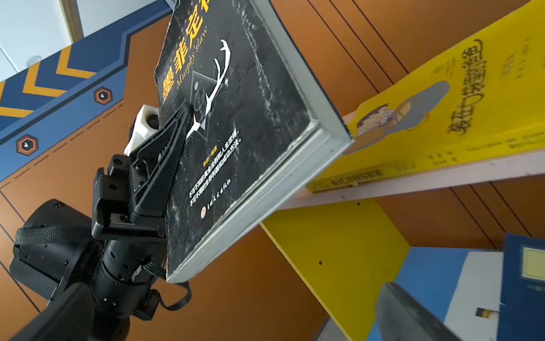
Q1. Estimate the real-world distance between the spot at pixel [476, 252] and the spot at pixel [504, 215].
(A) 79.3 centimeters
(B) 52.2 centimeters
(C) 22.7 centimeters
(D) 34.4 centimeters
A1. C

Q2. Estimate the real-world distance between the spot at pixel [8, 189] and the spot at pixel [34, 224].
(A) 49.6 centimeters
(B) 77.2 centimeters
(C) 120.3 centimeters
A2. A

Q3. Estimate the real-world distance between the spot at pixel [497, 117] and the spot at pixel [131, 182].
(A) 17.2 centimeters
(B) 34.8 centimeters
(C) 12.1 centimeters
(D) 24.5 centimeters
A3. D

